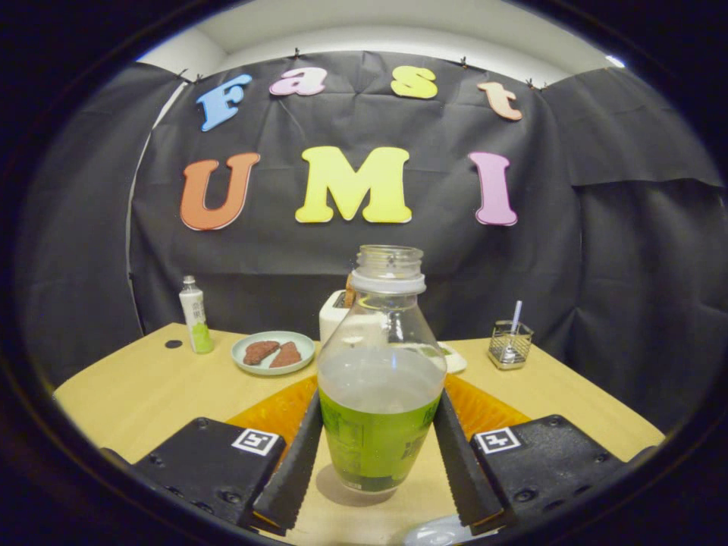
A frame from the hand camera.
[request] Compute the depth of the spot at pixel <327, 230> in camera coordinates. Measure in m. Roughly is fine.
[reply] 0.69 m
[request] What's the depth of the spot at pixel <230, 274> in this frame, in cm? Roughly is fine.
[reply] 68 cm
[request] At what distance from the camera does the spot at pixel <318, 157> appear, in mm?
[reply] 684 mm
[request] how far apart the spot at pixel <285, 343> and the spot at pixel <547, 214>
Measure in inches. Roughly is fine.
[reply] 38 in
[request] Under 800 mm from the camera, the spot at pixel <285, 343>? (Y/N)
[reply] Y
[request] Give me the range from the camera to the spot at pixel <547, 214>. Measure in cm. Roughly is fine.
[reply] 68 cm
